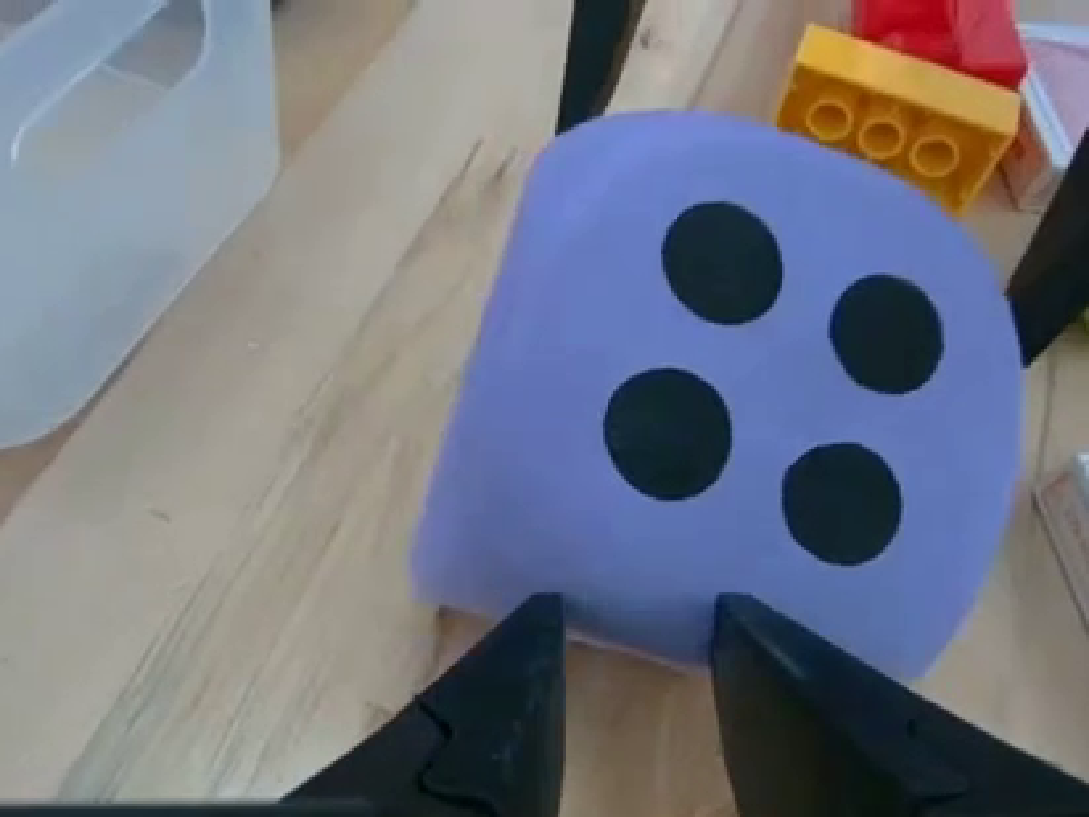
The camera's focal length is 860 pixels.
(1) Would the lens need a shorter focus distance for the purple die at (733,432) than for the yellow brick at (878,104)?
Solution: yes
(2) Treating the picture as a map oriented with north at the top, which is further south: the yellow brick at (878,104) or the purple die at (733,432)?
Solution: the purple die
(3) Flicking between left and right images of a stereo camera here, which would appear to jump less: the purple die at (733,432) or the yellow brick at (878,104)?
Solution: the yellow brick
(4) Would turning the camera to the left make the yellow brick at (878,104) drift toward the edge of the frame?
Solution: yes
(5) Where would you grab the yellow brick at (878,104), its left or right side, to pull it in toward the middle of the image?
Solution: left
